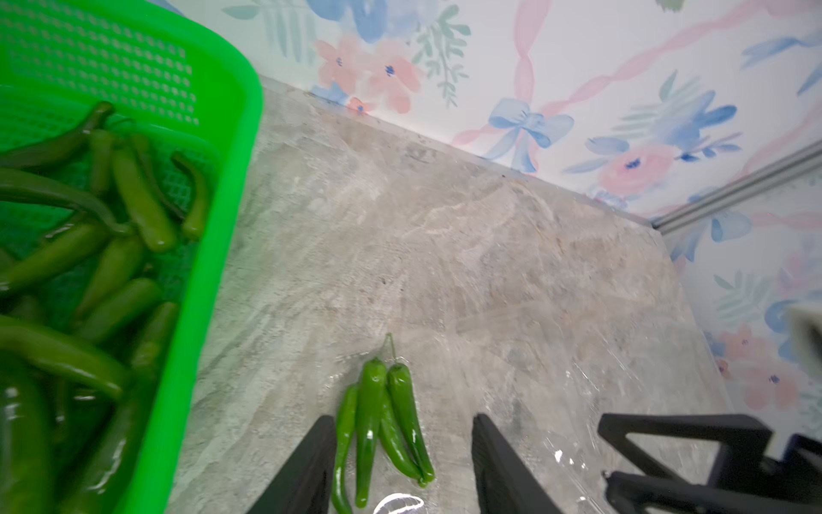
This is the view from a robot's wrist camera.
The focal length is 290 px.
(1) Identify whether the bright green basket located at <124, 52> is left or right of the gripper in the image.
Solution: left
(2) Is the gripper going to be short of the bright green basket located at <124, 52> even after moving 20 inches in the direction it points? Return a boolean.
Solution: false
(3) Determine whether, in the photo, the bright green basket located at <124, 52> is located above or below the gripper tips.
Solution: above
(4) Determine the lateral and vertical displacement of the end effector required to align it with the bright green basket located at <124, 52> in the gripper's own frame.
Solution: left 9.2 inches, up 5.0 inches
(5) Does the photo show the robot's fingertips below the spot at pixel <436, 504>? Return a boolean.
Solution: false
